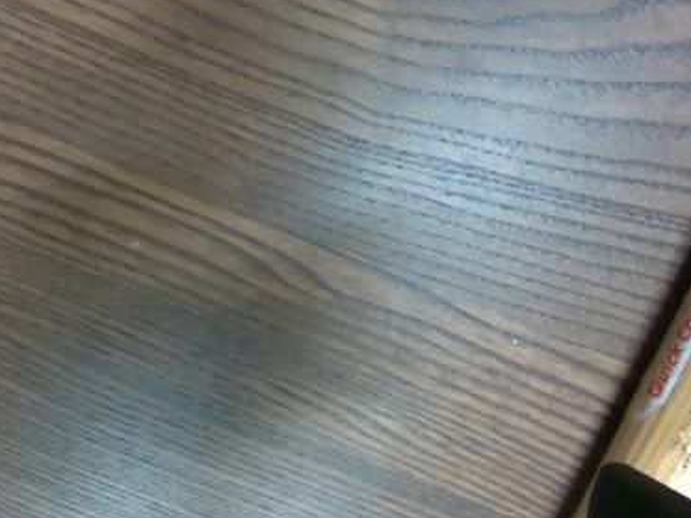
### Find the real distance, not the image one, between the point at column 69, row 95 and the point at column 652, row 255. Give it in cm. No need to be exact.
Close to 22 cm.

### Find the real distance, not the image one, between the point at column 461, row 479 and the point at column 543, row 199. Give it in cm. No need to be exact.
Close to 11 cm.

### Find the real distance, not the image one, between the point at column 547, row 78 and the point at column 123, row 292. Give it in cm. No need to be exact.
Close to 17 cm.

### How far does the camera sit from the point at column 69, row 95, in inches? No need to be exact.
8 in or so.

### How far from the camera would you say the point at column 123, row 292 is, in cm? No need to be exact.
The point at column 123, row 292 sits about 22 cm away.

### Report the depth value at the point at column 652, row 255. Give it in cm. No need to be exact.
Looks like 23 cm.

